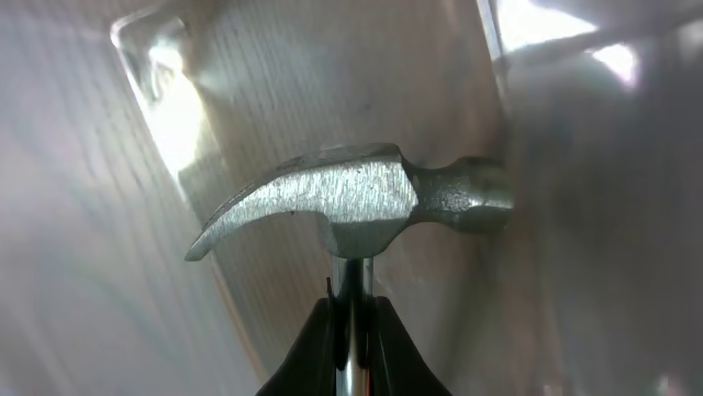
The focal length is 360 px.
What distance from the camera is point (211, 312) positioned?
19.2 cm

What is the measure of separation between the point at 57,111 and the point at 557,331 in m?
0.27

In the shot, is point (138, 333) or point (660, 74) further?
point (138, 333)

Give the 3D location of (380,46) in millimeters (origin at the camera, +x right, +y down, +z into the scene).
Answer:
(14, -65, 154)

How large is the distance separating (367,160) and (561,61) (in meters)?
0.13

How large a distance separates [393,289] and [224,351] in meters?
0.10

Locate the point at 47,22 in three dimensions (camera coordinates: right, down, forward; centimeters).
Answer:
(-13.3, -7.7, 15.7)

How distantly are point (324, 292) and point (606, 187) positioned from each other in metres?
0.15

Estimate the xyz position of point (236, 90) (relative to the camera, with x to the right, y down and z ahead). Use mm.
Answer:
(-51, -48, 161)

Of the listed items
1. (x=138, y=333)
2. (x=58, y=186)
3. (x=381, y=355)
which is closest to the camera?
(x=381, y=355)

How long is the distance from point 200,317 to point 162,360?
0.128ft

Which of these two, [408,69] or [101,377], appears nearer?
[408,69]

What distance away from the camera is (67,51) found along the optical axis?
160 mm

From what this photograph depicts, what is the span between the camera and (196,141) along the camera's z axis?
16.8 cm

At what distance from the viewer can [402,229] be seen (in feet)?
0.26

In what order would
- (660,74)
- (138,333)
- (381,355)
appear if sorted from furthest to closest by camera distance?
(138,333) → (660,74) → (381,355)

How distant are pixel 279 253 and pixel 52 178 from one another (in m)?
0.12

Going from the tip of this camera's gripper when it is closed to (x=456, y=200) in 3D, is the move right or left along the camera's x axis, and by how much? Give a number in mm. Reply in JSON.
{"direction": "right", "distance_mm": 24}

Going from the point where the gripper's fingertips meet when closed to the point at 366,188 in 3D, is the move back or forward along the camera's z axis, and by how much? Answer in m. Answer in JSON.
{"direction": "back", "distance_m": 0.020}

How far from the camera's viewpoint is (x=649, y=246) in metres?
0.17

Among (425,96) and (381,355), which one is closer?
(381,355)

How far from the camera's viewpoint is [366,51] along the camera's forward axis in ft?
0.51

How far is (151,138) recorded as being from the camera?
0.17m

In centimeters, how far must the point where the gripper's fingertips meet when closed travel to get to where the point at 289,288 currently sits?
9.7

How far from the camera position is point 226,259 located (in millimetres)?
183

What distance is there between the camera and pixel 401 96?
0.16m

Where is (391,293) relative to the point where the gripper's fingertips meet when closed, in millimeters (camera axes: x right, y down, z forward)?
(23, 15, 89)
